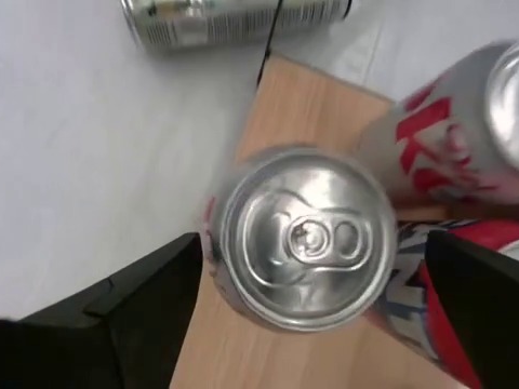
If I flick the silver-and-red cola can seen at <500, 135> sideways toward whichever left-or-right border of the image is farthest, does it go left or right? left
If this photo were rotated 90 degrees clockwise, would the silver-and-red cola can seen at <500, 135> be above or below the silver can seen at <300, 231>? below
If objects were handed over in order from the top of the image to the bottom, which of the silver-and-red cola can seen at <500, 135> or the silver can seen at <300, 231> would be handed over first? the silver-and-red cola can
